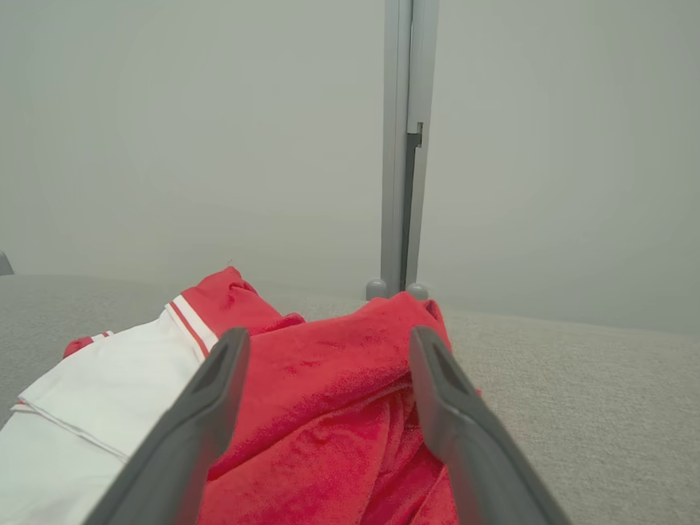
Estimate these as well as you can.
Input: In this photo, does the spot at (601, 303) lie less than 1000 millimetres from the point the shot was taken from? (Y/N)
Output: Y
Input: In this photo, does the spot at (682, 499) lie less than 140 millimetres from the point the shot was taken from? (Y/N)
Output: N
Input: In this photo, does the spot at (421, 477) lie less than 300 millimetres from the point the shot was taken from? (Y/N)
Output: Y
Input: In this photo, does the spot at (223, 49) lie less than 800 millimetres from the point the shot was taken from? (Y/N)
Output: Y
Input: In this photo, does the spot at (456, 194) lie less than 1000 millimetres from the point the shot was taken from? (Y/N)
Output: Y
